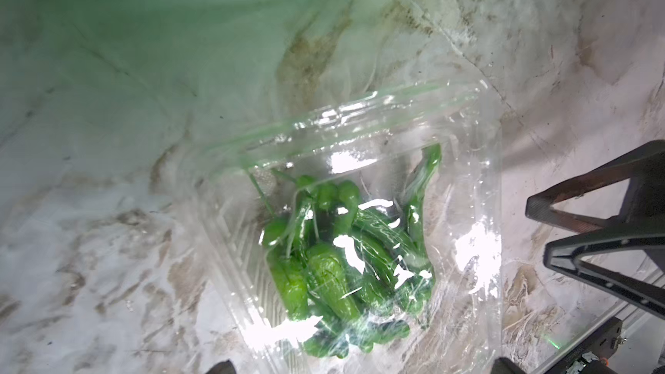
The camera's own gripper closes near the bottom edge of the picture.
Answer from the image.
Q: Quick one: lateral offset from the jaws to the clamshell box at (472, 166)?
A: 3.2 inches to the right.
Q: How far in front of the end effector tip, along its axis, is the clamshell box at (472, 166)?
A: 5.3 inches.
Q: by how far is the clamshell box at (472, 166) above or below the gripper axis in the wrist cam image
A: 1.4 inches up.
